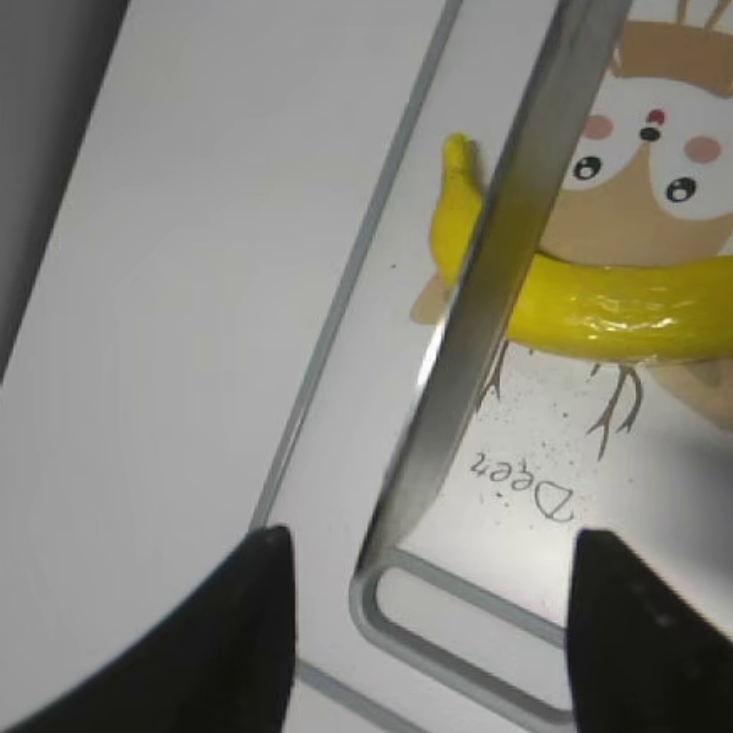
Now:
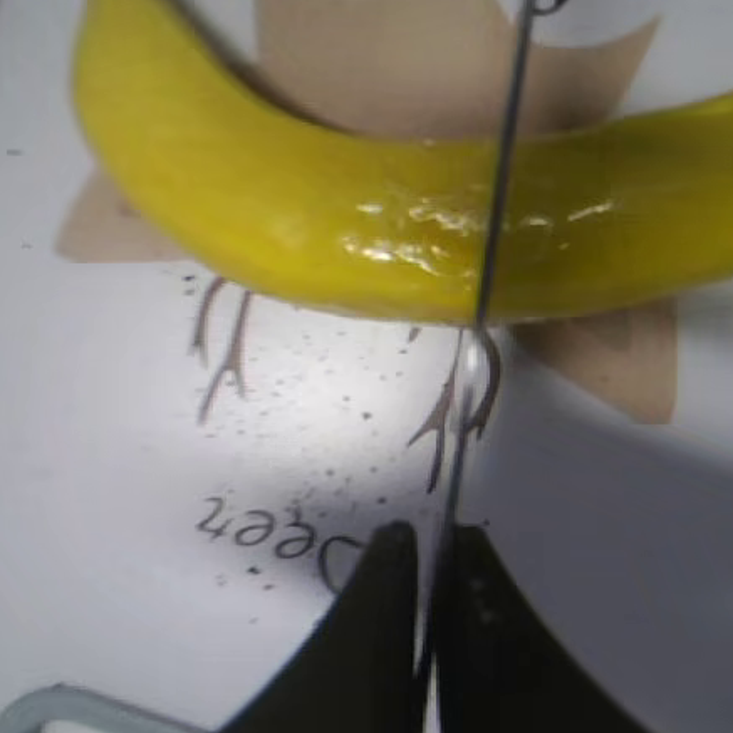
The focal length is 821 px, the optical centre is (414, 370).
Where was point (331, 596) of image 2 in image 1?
[540, 514]
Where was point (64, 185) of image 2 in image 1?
[418, 286]
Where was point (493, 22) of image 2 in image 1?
[651, 206]
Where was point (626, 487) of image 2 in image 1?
[714, 464]
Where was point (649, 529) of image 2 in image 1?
[727, 490]
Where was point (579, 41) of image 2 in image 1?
[698, 216]
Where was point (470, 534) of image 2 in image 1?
on the gripper
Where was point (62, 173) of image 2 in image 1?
[417, 280]
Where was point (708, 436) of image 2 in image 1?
out of view
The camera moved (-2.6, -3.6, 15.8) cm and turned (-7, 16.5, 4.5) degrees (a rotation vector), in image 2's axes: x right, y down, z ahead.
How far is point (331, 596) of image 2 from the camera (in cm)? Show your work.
Same point in image 1: (540, 514)
Lens distortion: small
With the camera's turn undone = (540, 514) rotated by (7, -16.5, -4.5) degrees = (309, 411)
Disparity in y = 411 − 596 = -185 px
Pixels from centre = 411 − 370 = 41 px
Depth = (focal length × move down − pixels from centre × move ahead) / disparity = (821 × (-3.6) − 41 × 15.8) / (-185) = (-2955.6 − 647.8) / (-185) = -3603.4 / (-185) = 19.5 cm
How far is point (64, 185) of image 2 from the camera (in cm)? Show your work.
Same point in image 1: (418, 286)
Lens distortion: small
With the camera's turn undone = (418, 286) rotated by (7, -16.5, -4.5) degrees = (161, 186)
Disparity in x = 161 − 64 = 97 px
Pixels from centre = 161 − 414 = -253 px
Depth = (focal length × move right − pixels from centre × move ahead) / disparity = (821 × (-2.6) − (-253) × 15.8) / 97 = (-2134.6 − (-3997.4)) / 97 = 1862.8 / 97 = 19.2 cm
